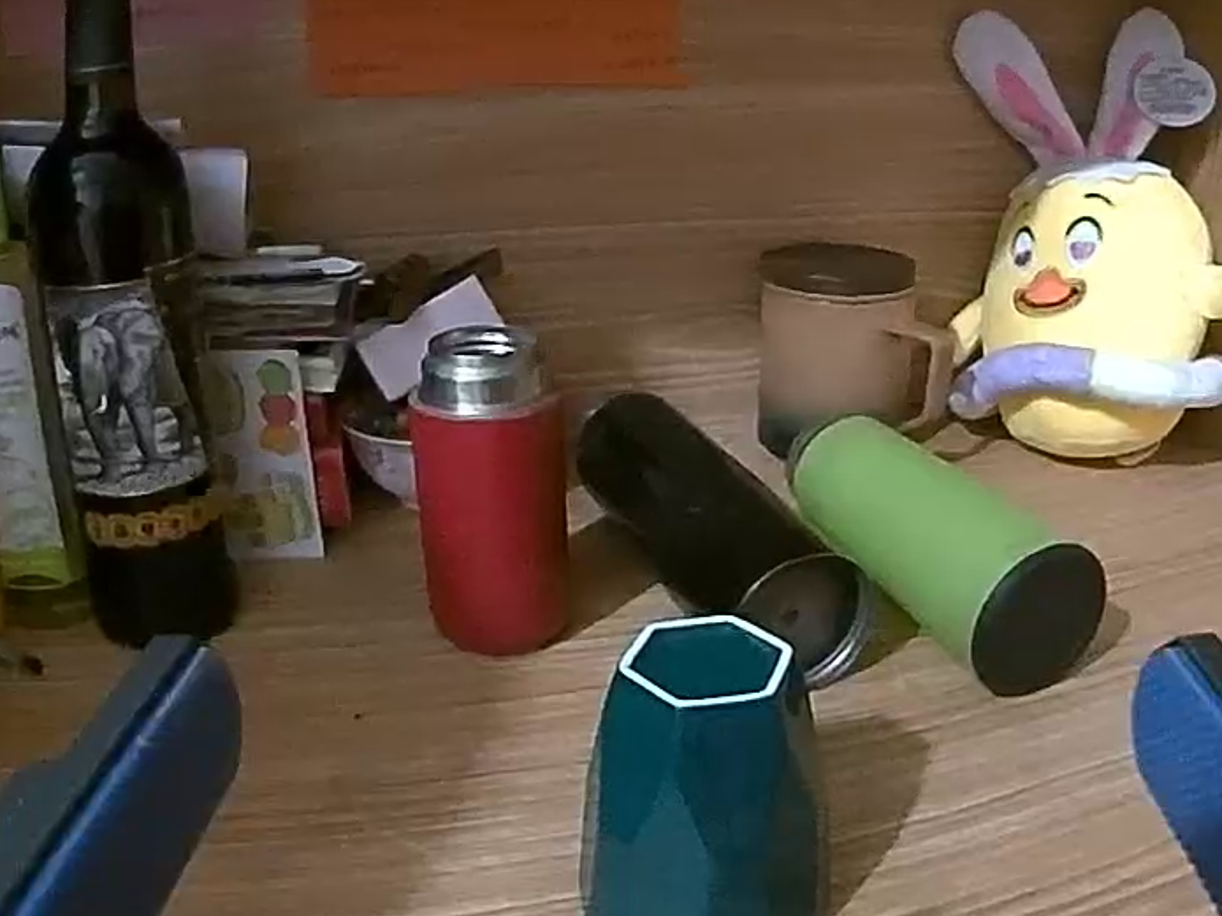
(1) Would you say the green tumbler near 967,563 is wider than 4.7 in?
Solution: nope
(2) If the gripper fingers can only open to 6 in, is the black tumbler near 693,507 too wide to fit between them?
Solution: nope
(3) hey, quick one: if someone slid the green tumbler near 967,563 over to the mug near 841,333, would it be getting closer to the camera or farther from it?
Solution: farther
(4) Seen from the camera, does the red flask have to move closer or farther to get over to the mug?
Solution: farther
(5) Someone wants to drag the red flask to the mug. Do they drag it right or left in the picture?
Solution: right
